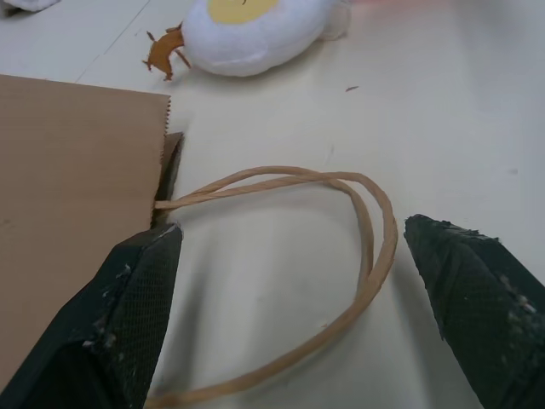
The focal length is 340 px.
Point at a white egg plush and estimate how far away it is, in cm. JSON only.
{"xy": [233, 37], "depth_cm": 17.7}
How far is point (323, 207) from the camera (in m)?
0.14
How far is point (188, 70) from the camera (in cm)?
22.3
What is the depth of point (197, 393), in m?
0.11
